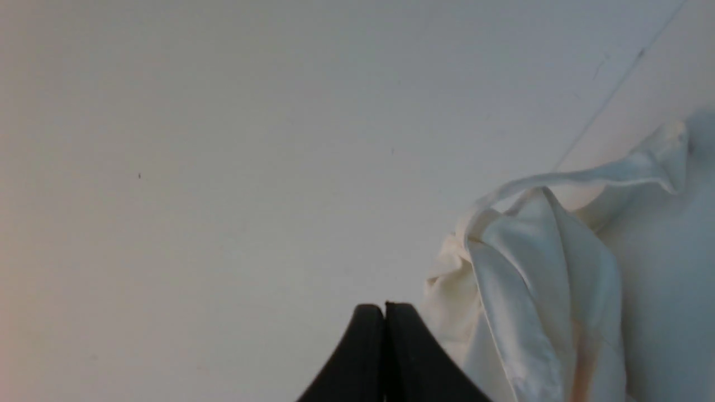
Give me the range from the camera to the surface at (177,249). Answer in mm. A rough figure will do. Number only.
540
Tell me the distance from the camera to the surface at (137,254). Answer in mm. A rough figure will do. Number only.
544
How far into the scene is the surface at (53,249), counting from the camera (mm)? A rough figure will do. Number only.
545
